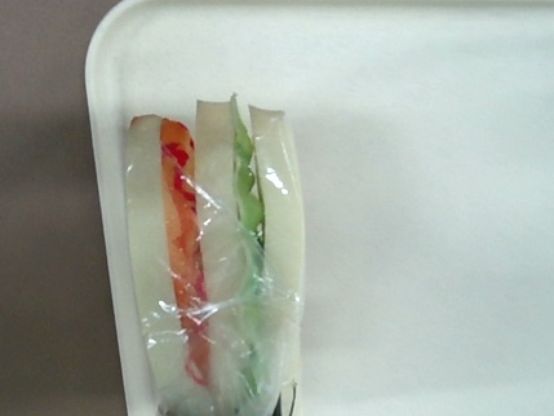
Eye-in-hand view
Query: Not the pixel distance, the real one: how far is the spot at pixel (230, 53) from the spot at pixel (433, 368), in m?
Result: Straight line: 0.179 meters.
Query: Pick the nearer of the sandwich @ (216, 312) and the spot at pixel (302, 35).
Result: That's the sandwich @ (216, 312).
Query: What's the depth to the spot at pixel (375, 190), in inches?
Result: About 8.7 inches.
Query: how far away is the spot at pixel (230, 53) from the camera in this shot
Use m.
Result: The depth is 0.203 meters.
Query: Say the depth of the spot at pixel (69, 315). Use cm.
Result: That's 24.1 centimeters.
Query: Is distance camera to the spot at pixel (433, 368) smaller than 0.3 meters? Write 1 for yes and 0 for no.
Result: 1
